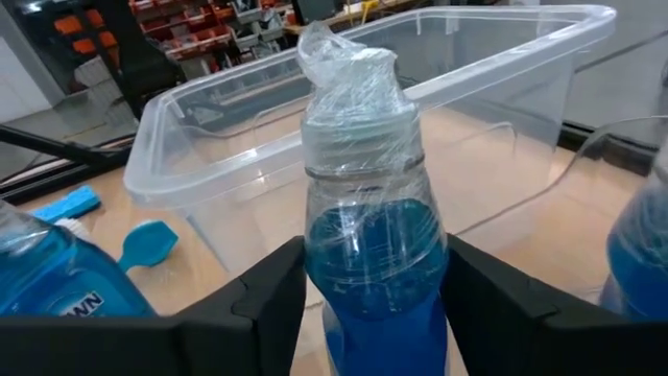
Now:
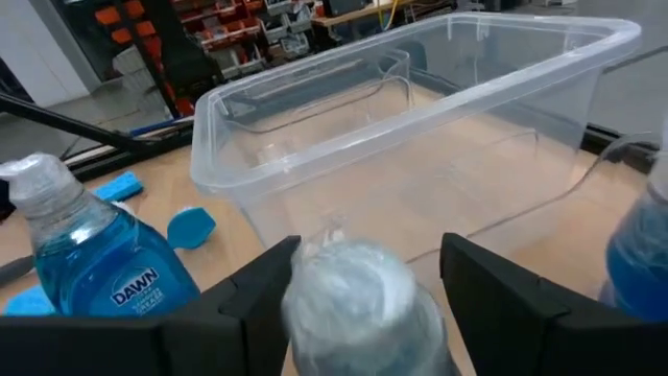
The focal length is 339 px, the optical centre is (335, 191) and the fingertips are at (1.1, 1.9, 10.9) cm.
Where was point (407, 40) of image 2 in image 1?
[376, 38]
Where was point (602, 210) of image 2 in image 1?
[583, 207]
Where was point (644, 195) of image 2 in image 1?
[650, 182]
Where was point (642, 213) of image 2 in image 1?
[650, 202]
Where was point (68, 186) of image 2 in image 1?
out of view
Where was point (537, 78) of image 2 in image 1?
[509, 64]
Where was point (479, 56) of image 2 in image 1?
[449, 53]
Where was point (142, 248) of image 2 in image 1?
[81, 269]
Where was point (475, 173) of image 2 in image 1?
[449, 173]
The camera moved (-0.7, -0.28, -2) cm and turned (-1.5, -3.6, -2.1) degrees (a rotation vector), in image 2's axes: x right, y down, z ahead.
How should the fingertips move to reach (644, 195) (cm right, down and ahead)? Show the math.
Match in image 1: (650, 182)
Lens distortion: small
Corrected for the turn = (650, 182) rotated by (1.5, 3.6, 2.1) degrees = (693, 185)
Disparity in x = 693 − 644 = 49 px
Pixels from centre = 693 − 335 = 358 px
Depth = (focal length × move right − pixels from centre × move ahead) / disparity = (339 × (-0.7) − 358 × (-2)) / 49 = (-237.3 − (-716)) / 49 = 478.7 / 49 = 9.8 cm
Right of the camera = (x − centre x) × depth / focal length = (644 − 335) × 9.8 / 339 = 8.9 cm
Down from the camera = (y − centre y) × depth / focal length = (195 − 191) × 9.8 / 339 = 0.1 cm
Offset = (right, down, depth) − fingertips = (8.9, 0.1, 9.8) − (1.1, 1.9, 10.9) = (7.8, -1.8, -1.1) cm
Between the fingers? no
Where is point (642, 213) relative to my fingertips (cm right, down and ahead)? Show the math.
Match in image 1: (650, 202)
Lens distortion: small
Corrected for the turn = (650, 202) rotated by (1.5, 3.6, 2.1) degrees = (691, 206)
Disparity in x = 691 − 642 = 49 px
Pixels from centre = 691 − 335 = 356 px
Depth = (focal length × move right − pixels from centre × move ahead) / disparity = (339 × (-0.7) − 356 × (-2)) / 49 = (-237.3 − (-712)) / 49 = 474.7 / 49 = 9.7 cm
Right of the camera = (x − centre x) × depth / focal length = (642 − 335) × 9.7 / 339 = 8.8 cm
Down from the camera = (y − centre y) × depth / focal length = (213 − 191) × 9.7 / 339 = 0.6 cm
Offset = (right, down, depth) − fingertips = (8.8, 0.6, 9.7) − (1.1, 1.9, 10.9) = (7.7, -1.3, -1.2) cm
Between the fingers? no
